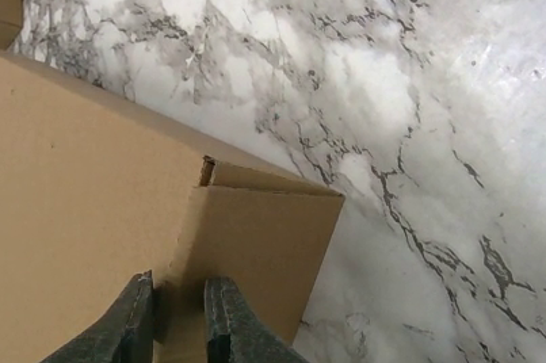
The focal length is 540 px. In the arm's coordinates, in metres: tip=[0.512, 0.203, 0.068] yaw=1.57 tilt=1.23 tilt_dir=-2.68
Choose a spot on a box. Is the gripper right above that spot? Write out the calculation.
Box: at (45, 203)
Spot straight below the gripper: (262, 284)
Gap right in the picture ≈ -0.077 m
Gap up in the picture ≈ 0.032 m
Picture right, in the arm's axes = (cos(yaw), sin(yaw)) = (cos(1.57), sin(1.57)) = (0.001, 1.000)
Picture up, in the arm's axes = (-sin(yaw), cos(yaw)) = (-1.000, 0.001)
Move = gap right * picture right + gap up * picture up = -0.077 * (0.001, 1.000) + 0.032 * (-1.000, 0.001) = (-0.032, -0.077) m
Goal = tip + move = (0.512, 0.203) + (-0.032, -0.077) = (0.480, 0.126) m
Length of the move = sqrt((-0.032)^2 + (-0.077)^2) = 0.083 m
Lined up (within 0.02 m)? 0.083 >= 0.02, so no
